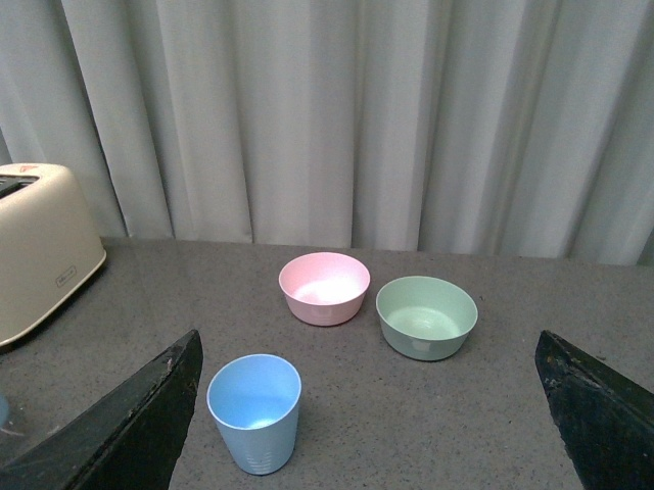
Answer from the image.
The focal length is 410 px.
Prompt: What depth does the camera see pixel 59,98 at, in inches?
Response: Approx. 23 inches.

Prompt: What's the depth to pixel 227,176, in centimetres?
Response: Approx. 64 centimetres.

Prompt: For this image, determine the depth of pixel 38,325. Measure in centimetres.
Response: Approx. 53 centimetres.

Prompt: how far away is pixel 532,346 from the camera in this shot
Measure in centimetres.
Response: Approx. 49 centimetres.

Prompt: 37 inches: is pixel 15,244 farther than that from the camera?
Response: Nope.

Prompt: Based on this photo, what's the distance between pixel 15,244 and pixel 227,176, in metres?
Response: Approx. 0.29 metres.

